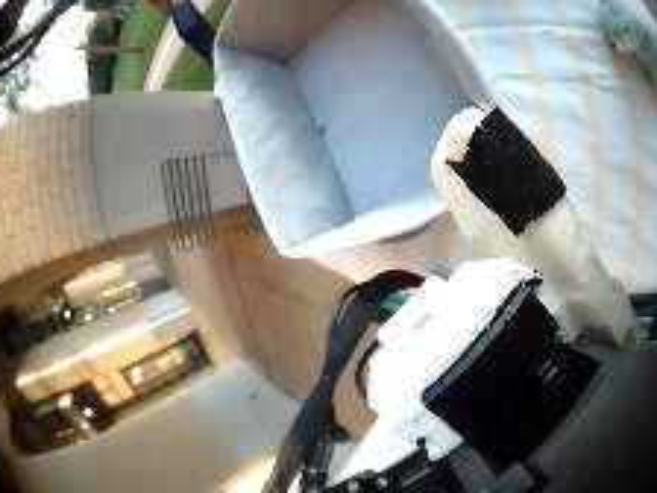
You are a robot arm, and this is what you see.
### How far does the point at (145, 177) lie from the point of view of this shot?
95.4cm

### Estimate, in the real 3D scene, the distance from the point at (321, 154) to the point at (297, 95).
11.2cm

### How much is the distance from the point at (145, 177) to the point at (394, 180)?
131.0cm

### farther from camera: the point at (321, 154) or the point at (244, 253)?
The point at (244, 253)

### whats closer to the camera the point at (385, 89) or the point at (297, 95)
The point at (385, 89)

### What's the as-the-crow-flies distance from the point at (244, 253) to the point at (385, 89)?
232.5cm

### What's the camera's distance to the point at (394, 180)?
27.4cm

